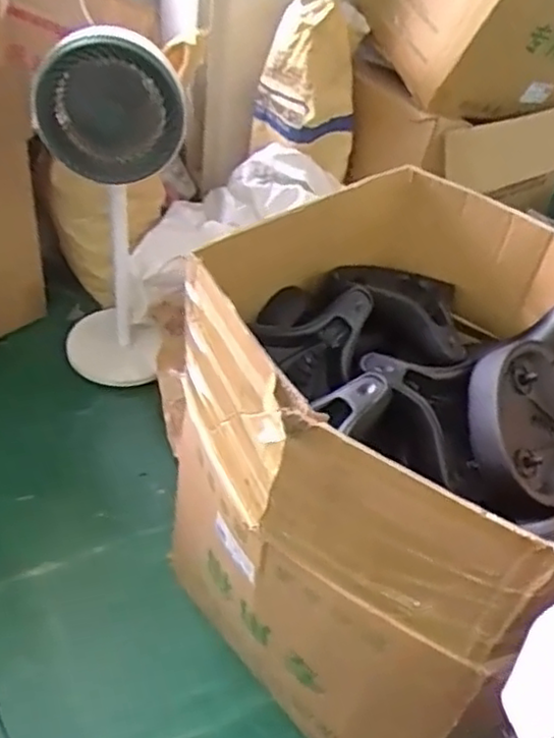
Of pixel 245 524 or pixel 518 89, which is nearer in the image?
pixel 245 524

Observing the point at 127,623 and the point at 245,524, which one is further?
the point at 127,623

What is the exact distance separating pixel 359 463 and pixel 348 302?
1.173ft

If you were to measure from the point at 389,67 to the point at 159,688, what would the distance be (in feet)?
5.107

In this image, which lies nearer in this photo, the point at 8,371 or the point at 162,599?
the point at 162,599

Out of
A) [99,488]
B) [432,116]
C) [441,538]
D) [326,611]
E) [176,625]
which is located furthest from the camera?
[432,116]

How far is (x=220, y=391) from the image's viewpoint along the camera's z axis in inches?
37.22

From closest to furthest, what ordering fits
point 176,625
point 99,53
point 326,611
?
1. point 326,611
2. point 99,53
3. point 176,625

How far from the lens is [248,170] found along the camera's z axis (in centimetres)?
189.8

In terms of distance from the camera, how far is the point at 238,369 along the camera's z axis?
2.833ft

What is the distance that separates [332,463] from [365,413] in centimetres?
18.7

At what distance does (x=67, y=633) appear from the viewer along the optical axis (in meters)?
1.308

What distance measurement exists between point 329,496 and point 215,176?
1776 mm

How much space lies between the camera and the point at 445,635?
79.9 centimetres

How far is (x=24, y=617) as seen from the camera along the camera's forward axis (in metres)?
1.320

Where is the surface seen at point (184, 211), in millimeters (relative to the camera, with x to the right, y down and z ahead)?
(-234, -401, 1808)

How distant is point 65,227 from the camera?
5.638ft

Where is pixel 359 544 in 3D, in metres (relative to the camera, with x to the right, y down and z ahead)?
(0.092, 0.194, 0.785)

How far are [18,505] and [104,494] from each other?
17.5cm

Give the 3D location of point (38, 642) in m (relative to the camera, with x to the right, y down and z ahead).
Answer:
(-0.435, 0.499, 1.288)

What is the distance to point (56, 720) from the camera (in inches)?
47.34

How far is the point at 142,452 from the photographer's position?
1.604 m

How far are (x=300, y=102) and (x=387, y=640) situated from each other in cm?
133.0
